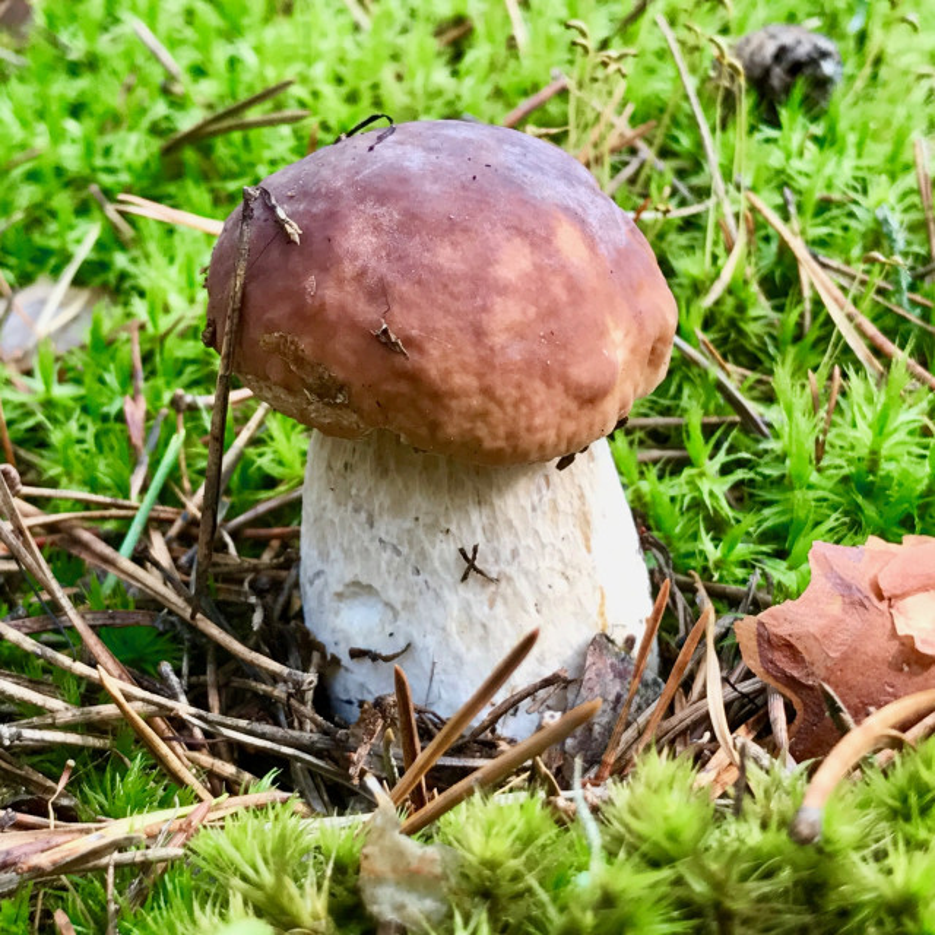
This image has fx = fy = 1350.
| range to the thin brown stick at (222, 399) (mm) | 176 |
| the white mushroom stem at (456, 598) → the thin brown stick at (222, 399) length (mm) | 41 |
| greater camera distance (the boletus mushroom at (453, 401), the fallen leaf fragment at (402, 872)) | boletus mushroom |
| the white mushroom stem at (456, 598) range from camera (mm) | 183 |
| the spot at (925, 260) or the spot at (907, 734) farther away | spot at (925, 260) |
